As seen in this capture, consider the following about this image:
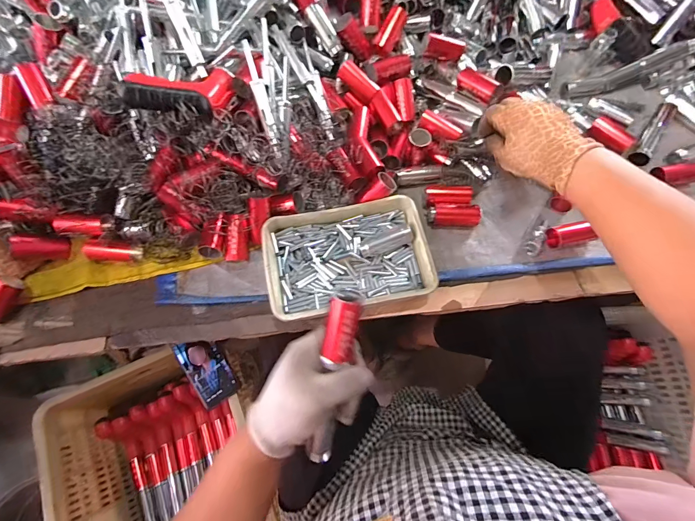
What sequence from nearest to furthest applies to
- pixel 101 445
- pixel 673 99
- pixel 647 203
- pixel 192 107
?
1. pixel 647 203
2. pixel 192 107
3. pixel 673 99
4. pixel 101 445

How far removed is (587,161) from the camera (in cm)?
35.7

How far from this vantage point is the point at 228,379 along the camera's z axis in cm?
66.7

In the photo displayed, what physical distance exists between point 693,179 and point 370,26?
0.520 m

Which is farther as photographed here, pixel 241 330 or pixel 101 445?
pixel 101 445

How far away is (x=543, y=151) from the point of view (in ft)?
1.261

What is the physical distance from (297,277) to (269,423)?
0.191 metres

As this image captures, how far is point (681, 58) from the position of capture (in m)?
0.584

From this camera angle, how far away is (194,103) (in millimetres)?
434

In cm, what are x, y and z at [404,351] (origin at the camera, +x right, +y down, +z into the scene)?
(15.6, 25.1, 96.1)

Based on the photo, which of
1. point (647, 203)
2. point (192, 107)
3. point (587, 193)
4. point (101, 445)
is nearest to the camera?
point (647, 203)

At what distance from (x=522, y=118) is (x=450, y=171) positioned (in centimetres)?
13.4

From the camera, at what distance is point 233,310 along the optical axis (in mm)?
445

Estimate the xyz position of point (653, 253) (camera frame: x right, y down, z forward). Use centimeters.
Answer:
(28.5, -0.7, 32.4)

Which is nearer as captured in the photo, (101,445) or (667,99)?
(667,99)

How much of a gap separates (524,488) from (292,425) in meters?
0.180

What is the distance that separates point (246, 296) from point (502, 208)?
380mm

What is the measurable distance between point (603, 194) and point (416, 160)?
239mm

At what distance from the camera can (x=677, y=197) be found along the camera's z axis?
0.316m

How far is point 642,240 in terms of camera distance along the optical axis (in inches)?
13.01

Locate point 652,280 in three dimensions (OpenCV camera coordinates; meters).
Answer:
(0.287, 0.018, 0.328)

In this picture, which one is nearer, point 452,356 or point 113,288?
point 113,288

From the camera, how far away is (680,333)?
312 millimetres
